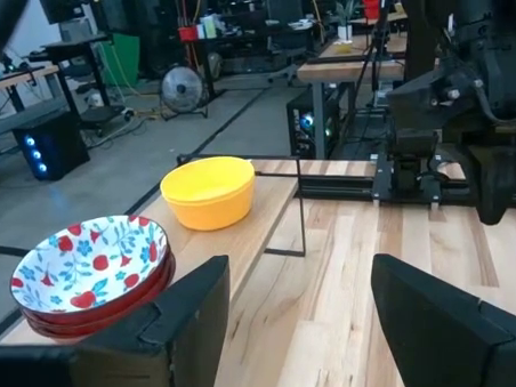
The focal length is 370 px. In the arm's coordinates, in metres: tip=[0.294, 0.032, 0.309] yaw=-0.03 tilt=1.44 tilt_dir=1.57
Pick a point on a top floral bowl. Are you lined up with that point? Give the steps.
Top floral bowl: at (79, 277)
Where the gripper would land if lowered straight down: below the image
Error right in the image ~ -0.205 m
Error up in the image ~ 0.177 m
Image right, in the arm's axes = (cos(yaw), sin(yaw)) = (cos(-0.03), sin(-0.03)) = (1.000, -0.030)
Image up, in the arm's axes = (-sin(yaw), cos(yaw)) = (0.030, 1.000)
Move = error right * image right + error up * image up = -0.205 * (1.000, -0.030) + 0.177 * (0.030, 1.000) = (-0.200, 0.183) m
Target = tip + move = (0.294, 0.032) + (-0.200, 0.183) = (0.094, 0.215) m
Distance to move = sqrt((-0.200)**2 + 0.183**2) = 0.271 m
Lined up (within 0.02 m)? 0.271 >= 0.02, so no
